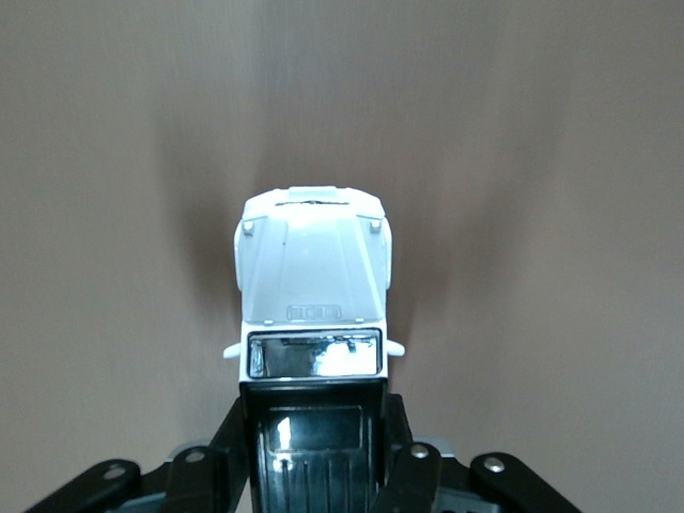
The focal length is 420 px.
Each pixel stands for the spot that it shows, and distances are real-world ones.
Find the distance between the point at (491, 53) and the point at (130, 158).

13cm

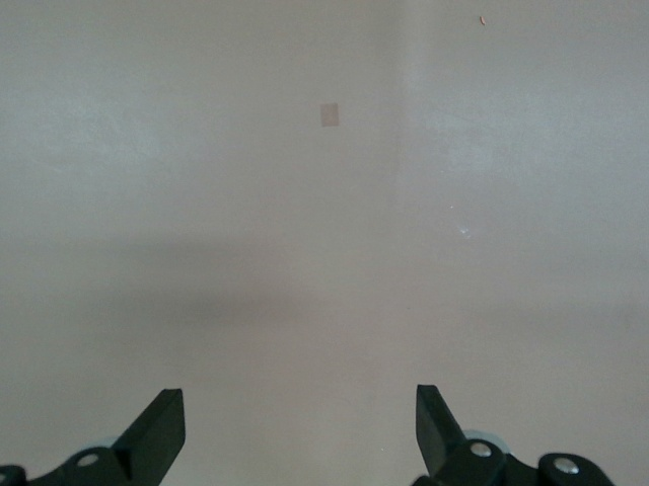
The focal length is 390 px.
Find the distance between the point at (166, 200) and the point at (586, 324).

64cm

